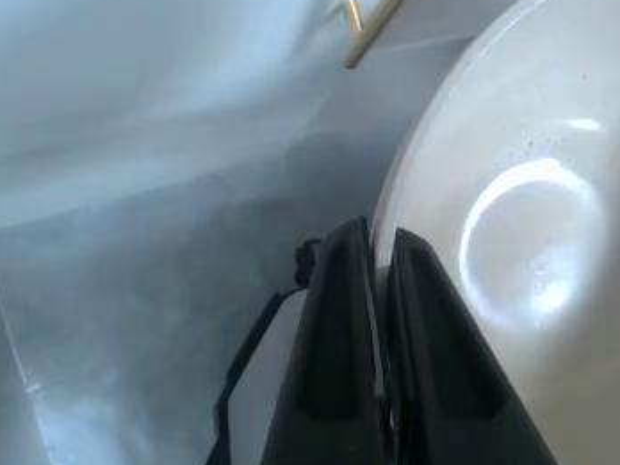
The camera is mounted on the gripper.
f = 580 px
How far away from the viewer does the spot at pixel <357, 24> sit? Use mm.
334 millimeters

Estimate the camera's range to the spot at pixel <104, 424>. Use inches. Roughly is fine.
31 inches

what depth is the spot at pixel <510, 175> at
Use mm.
157 millimeters

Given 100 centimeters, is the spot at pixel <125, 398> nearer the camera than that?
yep

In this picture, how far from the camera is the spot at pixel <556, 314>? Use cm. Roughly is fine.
16 centimeters

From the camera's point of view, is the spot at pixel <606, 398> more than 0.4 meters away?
nope

